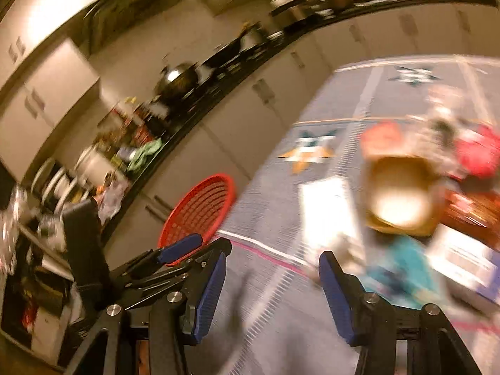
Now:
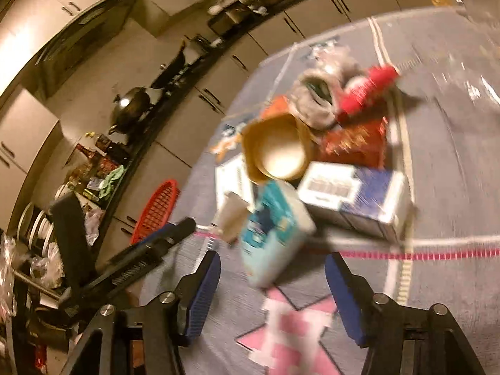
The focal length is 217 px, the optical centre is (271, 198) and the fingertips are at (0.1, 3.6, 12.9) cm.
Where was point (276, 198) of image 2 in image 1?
[414, 262]
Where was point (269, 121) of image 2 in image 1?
[399, 158]
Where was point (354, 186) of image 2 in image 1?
[491, 269]
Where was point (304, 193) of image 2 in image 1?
[440, 262]
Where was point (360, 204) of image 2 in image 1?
[489, 287]
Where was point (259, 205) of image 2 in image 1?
[388, 263]
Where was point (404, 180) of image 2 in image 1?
out of view
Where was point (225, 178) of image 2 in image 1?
[314, 201]
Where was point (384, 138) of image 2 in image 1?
out of view
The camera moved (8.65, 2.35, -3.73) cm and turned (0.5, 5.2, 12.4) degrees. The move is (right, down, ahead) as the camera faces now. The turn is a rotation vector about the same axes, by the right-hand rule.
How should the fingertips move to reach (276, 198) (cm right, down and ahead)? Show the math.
Match in image 1: (414, 262)
Lens distortion: too large to triangulate
Estimated depth ≈ 15.9 cm
Right of the camera = (x - centre x) * depth / focal length = (276 - 271) * 15.9 / 217 = 0.4 cm
Down from the camera = (y - centre y) * depth / focal length = (198 - 198) * 15.9 / 217 = 0.0 cm
Offset = (right, down, depth) - fingertips = (0.4, 0.0, 15.9) - (0.1, 3.6, 12.9) = (0.3, -3.6, 3.0) cm
Would closing now pinch that exact spot? no
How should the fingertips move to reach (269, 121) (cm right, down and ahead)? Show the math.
Match in image 1: (399, 158)
Lens distortion: too large to triangulate
Estimated depth ≈ 20.6 cm
Right of the camera ≈ -0.2 cm
Down from the camera ≈ -7.6 cm
Offset = (right, down, depth) - fingertips = (-0.2, -7.6, 20.6) - (0.1, 3.6, 12.9) = (-0.3, -11.2, 7.7) cm
Would closing now pinch that exact spot? no
